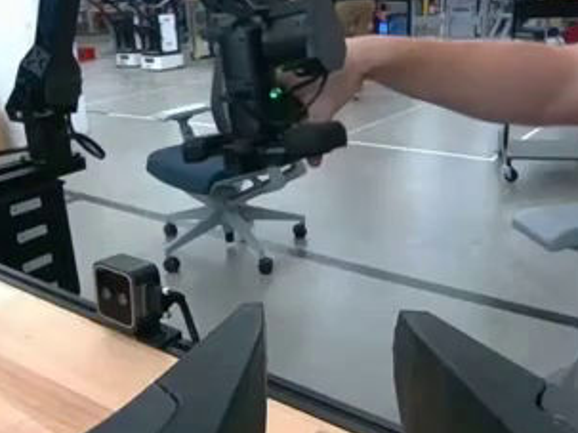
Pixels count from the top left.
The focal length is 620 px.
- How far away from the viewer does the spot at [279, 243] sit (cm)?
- 242.4 cm
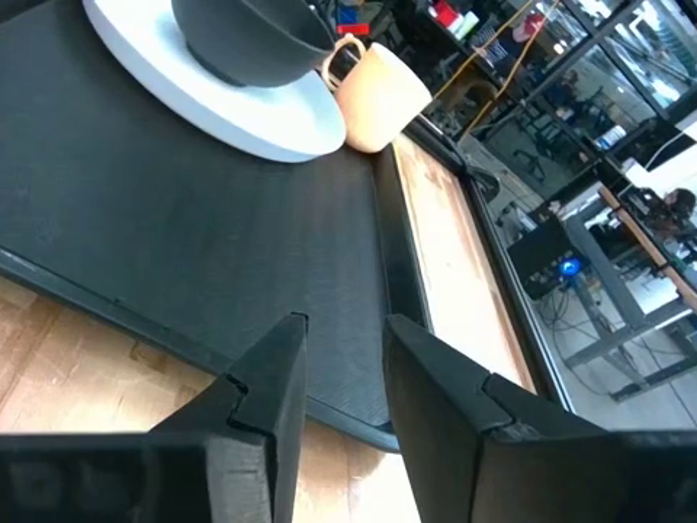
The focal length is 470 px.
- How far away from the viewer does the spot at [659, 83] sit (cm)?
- 394.1 cm
